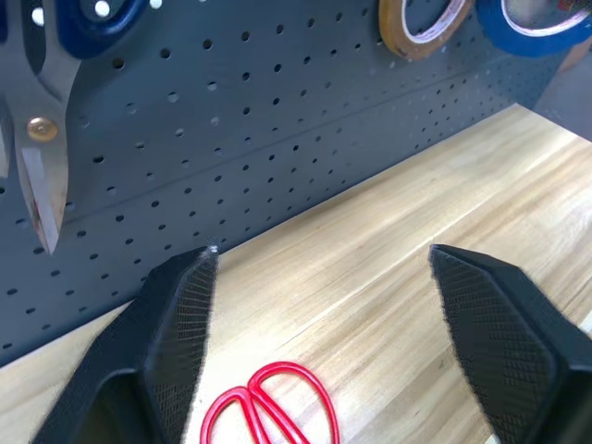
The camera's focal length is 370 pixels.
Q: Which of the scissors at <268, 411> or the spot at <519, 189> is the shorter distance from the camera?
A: The scissors at <268, 411>.
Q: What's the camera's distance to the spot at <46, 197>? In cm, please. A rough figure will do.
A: 16 centimeters.
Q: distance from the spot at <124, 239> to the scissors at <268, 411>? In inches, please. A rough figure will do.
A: 6 inches.
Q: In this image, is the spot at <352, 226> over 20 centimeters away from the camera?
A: Yes.
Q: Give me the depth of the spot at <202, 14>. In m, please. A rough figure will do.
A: 0.18 meters.
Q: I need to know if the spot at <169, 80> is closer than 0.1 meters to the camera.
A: No.
